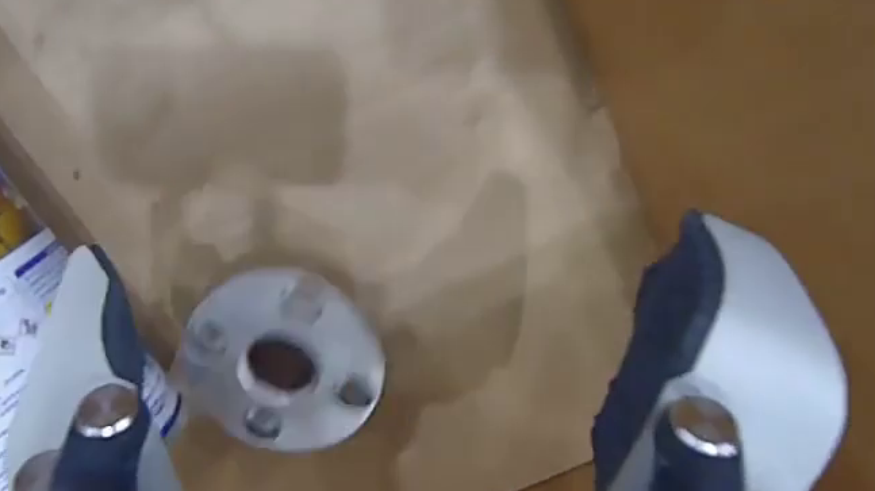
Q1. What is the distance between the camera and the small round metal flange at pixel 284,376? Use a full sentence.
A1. The small round metal flange at pixel 284,376 lies at roughly 18.5 centimeters from the camera.

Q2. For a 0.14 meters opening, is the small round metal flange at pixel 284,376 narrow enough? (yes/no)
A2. yes

